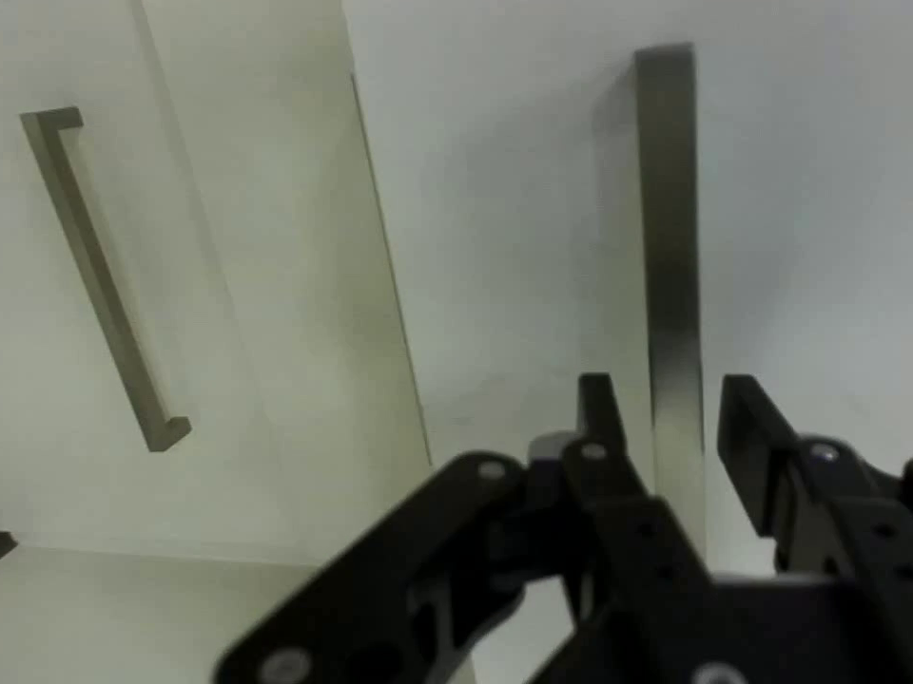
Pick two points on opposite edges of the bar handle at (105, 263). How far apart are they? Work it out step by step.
Real size ≈ 25.1 cm
Endpoints: (48, 110), (173, 444)
Size in pixels = √((173 − 48)² + (444 − 110)²) = 357 px
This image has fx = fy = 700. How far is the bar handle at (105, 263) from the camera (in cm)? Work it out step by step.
Distance from the camera = focal length × real size / size in pixels = 700 × 25.1 / 357 = 49.2 cm
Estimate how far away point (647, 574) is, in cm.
8.8
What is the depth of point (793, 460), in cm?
12.6
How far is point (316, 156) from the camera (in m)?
0.43
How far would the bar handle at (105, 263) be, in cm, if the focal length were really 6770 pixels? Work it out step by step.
Distance from the camera = focal length × real size / size in pixels = 6770 × 25.1 / 357 = 476.0 cm
